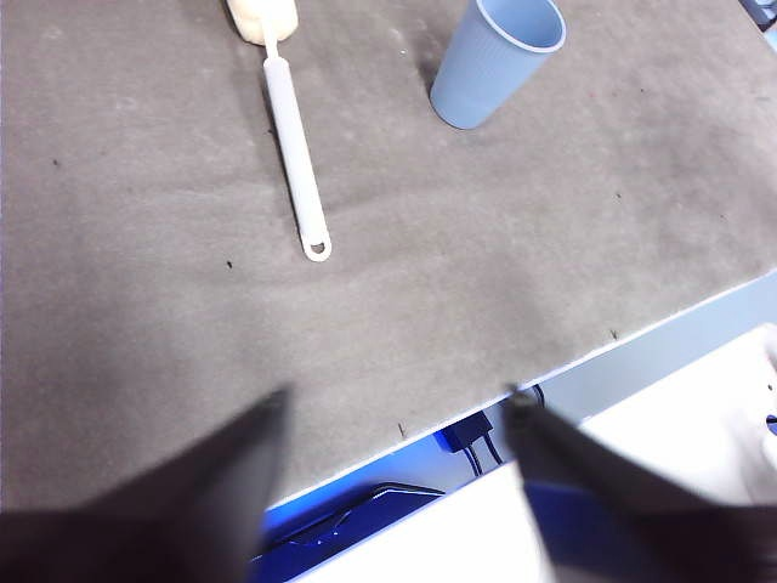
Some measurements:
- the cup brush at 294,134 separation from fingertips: 12.9 inches
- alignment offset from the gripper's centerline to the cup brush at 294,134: left 3.0 inches; up 1.5 inches
